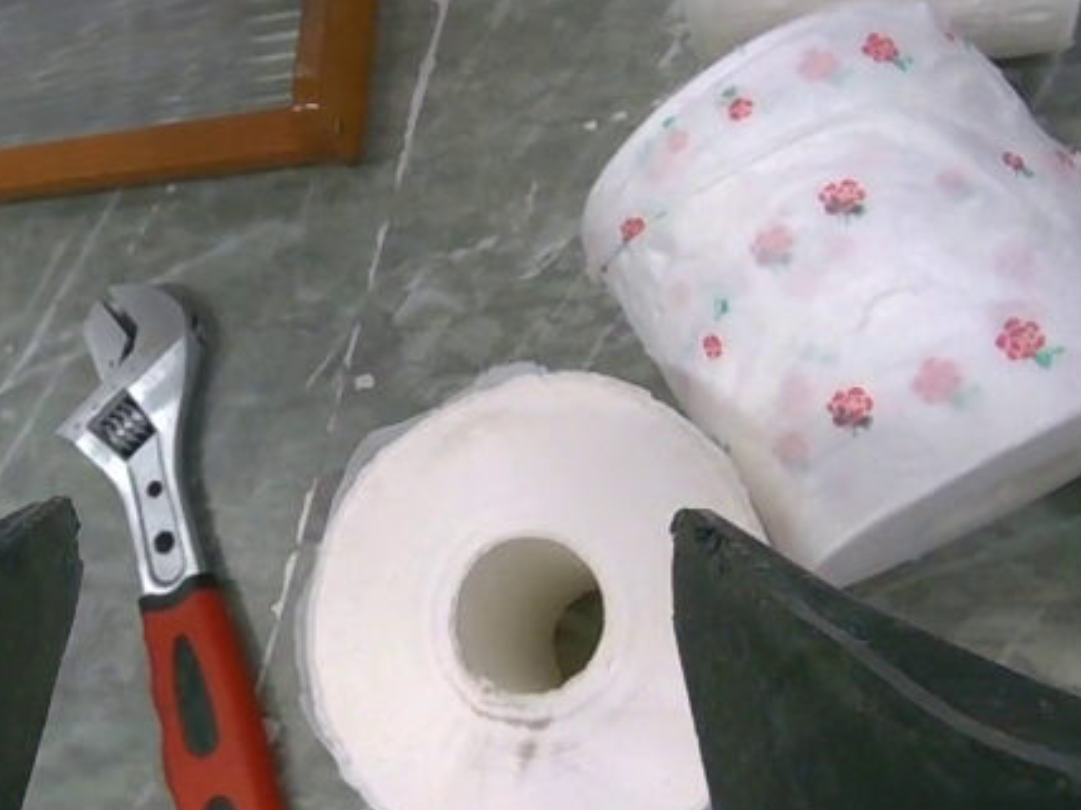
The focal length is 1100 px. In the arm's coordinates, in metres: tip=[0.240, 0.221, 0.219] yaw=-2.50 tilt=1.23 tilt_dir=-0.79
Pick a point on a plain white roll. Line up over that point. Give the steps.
Plain white roll: at (505, 654)
Going straight down, the gripper lands at: (611, 644)
Offset right in the picture: about -0.019 m
Offset up in the picture: about -0.004 m
Picture right, in the arm's axes = (cos(yaw), sin(yaw)) = (cos(-2.50), sin(-2.50)) = (-0.801, -0.598)
Picture up, in the arm's axes = (-sin(yaw), cos(yaw)) = (0.598, -0.801)
Move = offset right * picture right + offset up * picture up = -0.019 * (-0.801, -0.598) + (-0.004) * (0.598, -0.801) = (0.013, 0.015) m
Target = tip + move = (0.240, 0.221) + (0.013, 0.015) = (0.253, 0.236) m
Length of the move = sqrt(0.013^2 + 0.015^2) = 0.01985 m
Lined up to begin with (within 0.02 m)? 0.01985 < 0.02, so yes
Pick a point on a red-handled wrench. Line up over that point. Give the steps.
Red-handled wrench: at (186, 654)
Going straight down, the gripper lands at: (611, 644)
Offset right in the picture: about -0.153 m
Offset up in the picture: about 0.007 m
Picture right, in the arm's axes = (cos(yaw), sin(yaw)) = (cos(-2.50), sin(-2.50)) = (-0.801, -0.598)
Picture up, in the arm's axes = (-sin(yaw), cos(yaw)) = (0.598, -0.801)
Move = offset right * picture right + offset up * picture up = -0.153 * (-0.801, -0.598) + 0.007 * (0.598, -0.801) = (0.127, 0.086) m
Target = tip + move = (0.240, 0.221) + (0.127, 0.086) = (0.367, 0.307) m
Length of the move = sqrt(0.127^2 + 0.086^2) = 0.153 m
Lined up to begin with (within 0.02 m)? 0.153 >= 0.02, so no
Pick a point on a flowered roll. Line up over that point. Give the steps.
Flowered roll: at (884, 274)
Going straight down, the gripper lands at: (611, 644)
Offset right in the picture: about 0.074 m
Offset up in the picture: about 0.071 m
Picture right, in the arm's axes = (cos(yaw), sin(yaw)) = (cos(-2.50), sin(-2.50)) = (-0.801, -0.598)
Picture up, in the arm's axes = (-sin(yaw), cos(yaw)) = (0.598, -0.801)
Move = offset right * picture right + offset up * picture up = 0.074 * (-0.801, -0.598) + 0.071 * (0.598, -0.801) = (-0.017, -0.101) m
Target = tip + move = (0.240, 0.221) + (-0.017, -0.101) = (0.223, 0.120) m
Length of the move = sqrt((-0.017)^2 + (-0.101)^2) = 0.102 m
Lined up to begin with (within 0.02 m)? 0.102 >= 0.02, so no
